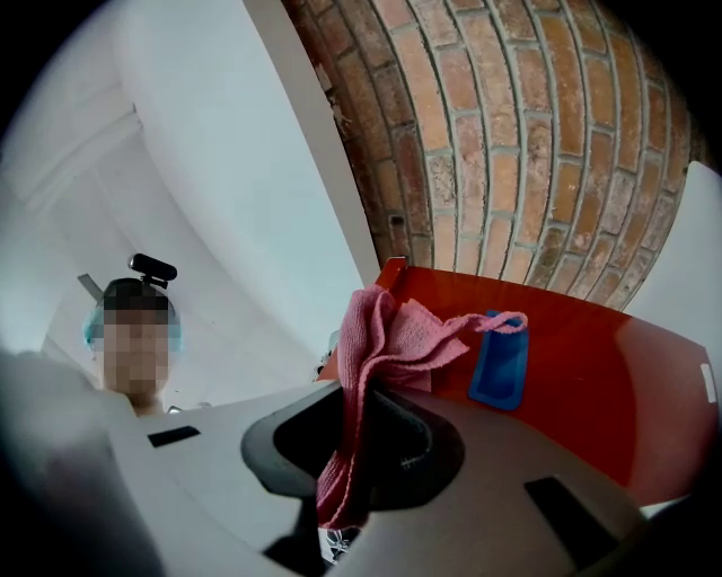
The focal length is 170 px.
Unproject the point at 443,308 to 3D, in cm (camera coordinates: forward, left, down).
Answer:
(15.0, -8.2, 1.0)

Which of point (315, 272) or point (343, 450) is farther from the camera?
point (315, 272)

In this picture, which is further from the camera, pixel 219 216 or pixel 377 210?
pixel 219 216

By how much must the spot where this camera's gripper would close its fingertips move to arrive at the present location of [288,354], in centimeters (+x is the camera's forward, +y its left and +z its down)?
(217.9, 97.6, 75.7)

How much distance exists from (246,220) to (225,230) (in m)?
0.369

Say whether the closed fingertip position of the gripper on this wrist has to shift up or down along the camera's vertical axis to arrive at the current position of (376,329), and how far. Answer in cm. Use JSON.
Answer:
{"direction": "up", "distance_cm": 3.2}

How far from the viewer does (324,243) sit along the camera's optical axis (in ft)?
1.298

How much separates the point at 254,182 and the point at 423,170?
1.333 ft

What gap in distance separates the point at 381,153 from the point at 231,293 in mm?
1878

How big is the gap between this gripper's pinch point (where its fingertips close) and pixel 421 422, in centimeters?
6.0

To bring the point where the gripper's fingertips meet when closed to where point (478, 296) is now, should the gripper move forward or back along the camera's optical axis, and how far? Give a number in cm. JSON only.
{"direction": "forward", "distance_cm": 3.8}

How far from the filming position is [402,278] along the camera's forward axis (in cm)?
19.2

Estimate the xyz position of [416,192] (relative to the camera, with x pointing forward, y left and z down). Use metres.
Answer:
(0.321, -0.129, -0.229)

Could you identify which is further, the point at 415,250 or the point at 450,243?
the point at 415,250

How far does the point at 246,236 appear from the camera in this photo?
0.621m

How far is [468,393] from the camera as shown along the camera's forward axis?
0.093 metres

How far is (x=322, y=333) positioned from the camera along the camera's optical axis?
3.526 ft

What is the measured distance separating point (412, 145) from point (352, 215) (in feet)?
0.614

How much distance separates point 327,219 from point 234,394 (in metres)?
2.409

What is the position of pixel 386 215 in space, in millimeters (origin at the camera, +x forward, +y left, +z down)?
(406, -75, -211)

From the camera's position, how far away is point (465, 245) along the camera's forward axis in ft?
1.136

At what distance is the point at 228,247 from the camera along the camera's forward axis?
2.973 ft

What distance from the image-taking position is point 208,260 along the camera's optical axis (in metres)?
1.317

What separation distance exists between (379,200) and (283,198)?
0.229 m

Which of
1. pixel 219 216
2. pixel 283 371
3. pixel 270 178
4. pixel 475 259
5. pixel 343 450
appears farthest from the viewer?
pixel 283 371

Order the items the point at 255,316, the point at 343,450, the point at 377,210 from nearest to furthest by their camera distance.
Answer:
the point at 343,450 → the point at 377,210 → the point at 255,316

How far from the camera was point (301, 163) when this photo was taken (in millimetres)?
253
